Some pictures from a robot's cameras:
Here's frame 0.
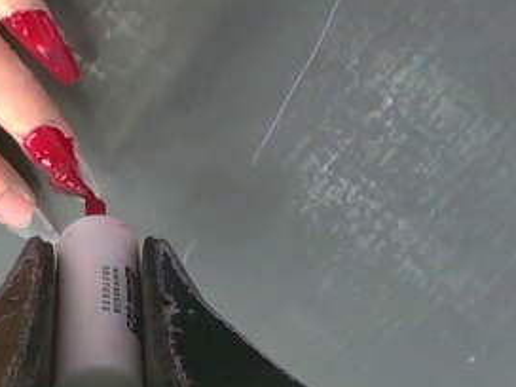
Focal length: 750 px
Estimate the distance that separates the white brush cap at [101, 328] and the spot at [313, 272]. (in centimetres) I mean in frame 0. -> 9.0 cm
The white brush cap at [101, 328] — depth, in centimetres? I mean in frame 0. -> 11.5 cm
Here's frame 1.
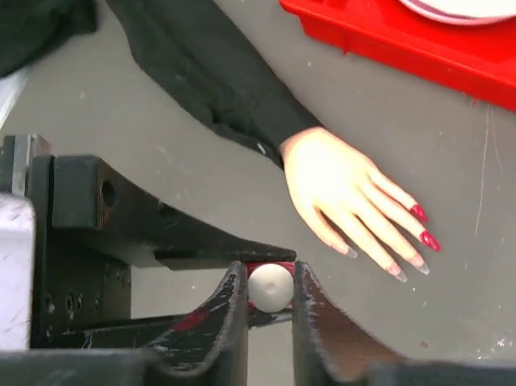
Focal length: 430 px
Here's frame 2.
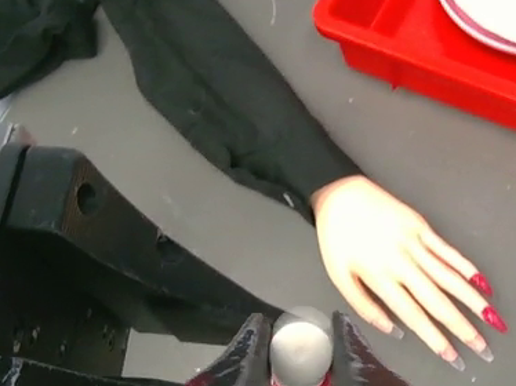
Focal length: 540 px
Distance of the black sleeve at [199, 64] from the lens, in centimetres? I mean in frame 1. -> 47.4 cm
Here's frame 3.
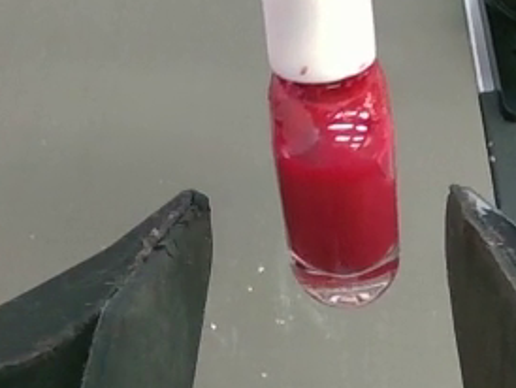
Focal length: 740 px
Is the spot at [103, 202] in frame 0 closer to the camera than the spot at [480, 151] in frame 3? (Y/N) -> Y
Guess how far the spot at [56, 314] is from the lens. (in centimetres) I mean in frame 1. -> 11.6 cm
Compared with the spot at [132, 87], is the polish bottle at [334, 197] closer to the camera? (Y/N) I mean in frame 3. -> Y
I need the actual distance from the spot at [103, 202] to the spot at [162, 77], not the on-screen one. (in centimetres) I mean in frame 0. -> 3.5 cm
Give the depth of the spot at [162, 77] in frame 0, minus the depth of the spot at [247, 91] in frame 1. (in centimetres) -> -26.1 cm
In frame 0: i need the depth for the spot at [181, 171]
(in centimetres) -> 18.6 cm
